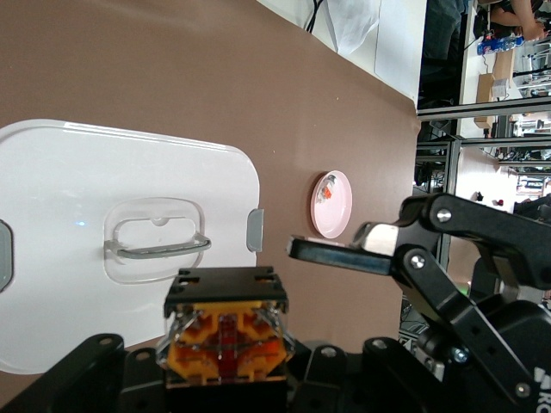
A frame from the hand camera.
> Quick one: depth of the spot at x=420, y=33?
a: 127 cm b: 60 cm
a
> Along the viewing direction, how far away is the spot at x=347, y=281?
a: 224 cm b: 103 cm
b
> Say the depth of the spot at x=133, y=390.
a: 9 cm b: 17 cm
a
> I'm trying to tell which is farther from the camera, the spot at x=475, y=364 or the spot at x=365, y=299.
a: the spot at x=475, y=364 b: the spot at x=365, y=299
b
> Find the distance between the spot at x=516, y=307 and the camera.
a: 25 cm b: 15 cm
b
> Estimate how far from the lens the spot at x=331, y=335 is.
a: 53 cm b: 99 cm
b
